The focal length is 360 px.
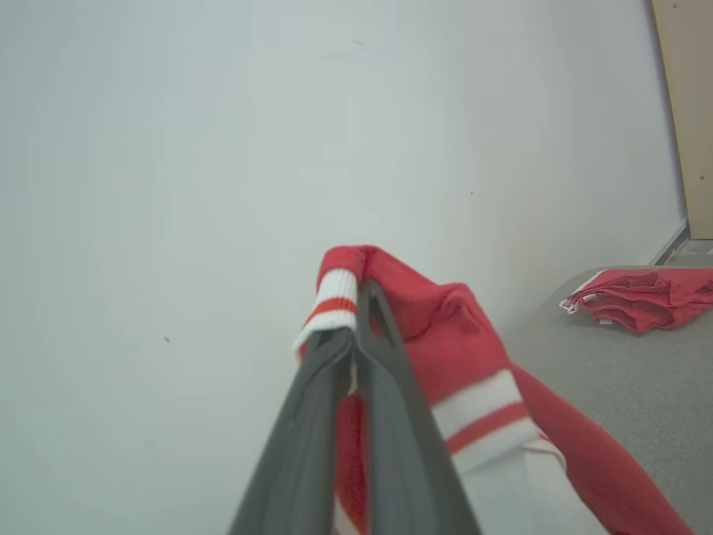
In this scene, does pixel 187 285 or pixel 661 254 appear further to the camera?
pixel 661 254

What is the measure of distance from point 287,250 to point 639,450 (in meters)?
0.469

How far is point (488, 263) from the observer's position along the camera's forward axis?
74.0 cm

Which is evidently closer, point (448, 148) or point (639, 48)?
point (448, 148)

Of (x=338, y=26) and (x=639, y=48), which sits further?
(x=639, y=48)

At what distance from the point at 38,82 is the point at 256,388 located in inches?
18.29

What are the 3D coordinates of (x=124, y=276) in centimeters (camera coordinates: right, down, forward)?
(-29.1, 1.2, 43.8)

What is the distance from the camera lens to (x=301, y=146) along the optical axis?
553mm

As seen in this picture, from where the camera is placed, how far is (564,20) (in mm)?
870

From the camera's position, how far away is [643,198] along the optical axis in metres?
1.047

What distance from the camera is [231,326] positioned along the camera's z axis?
0.498 meters

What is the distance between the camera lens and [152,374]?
0.449m

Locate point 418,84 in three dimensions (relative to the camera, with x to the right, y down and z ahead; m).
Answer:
(0.112, -0.331, 0.660)

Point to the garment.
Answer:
(459, 349)

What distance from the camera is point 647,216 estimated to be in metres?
1.056

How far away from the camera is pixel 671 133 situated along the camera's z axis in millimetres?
1150

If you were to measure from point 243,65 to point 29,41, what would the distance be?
9.76 inches

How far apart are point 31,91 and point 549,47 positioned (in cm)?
98.7
